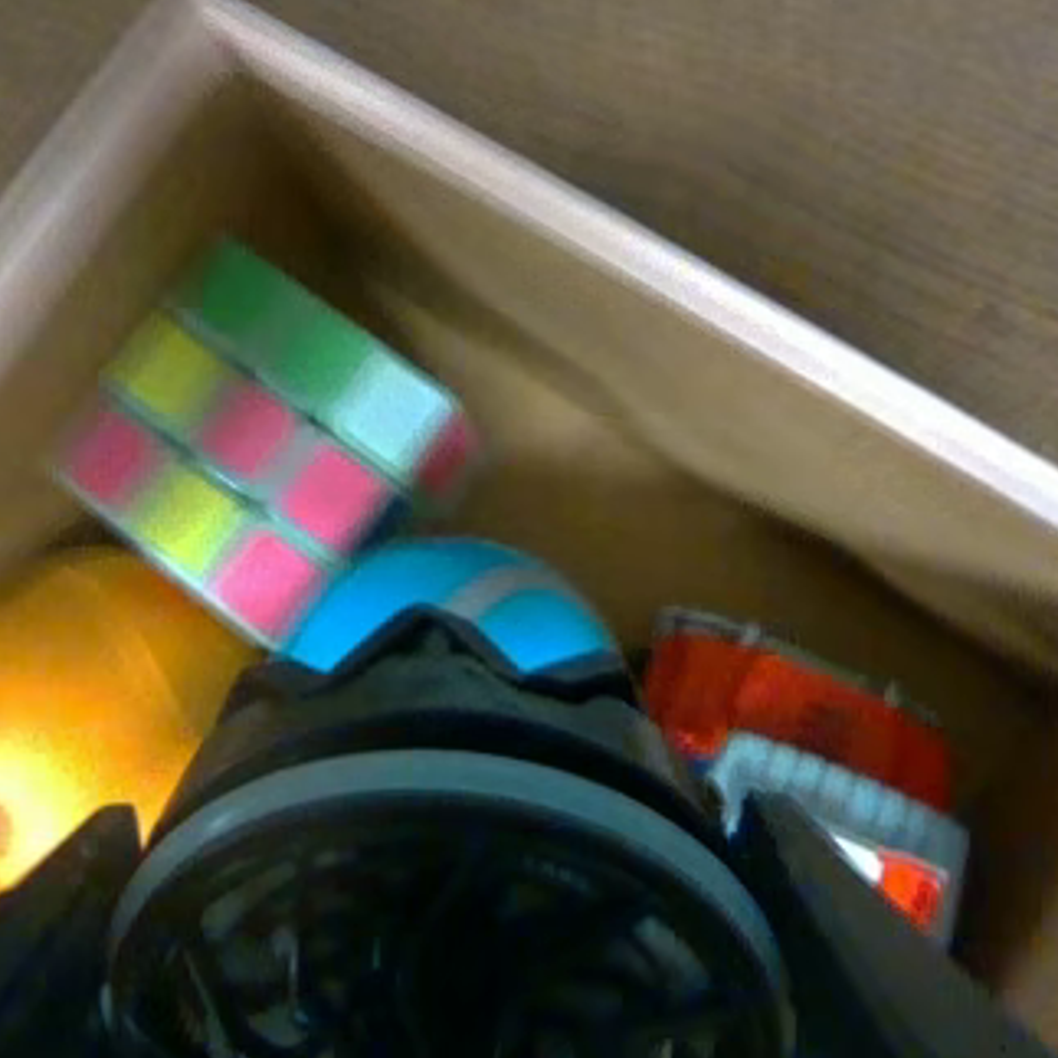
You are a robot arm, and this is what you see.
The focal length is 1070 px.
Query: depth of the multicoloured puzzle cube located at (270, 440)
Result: About 19.9 centimetres
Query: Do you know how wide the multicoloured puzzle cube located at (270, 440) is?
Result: About 6.0 centimetres
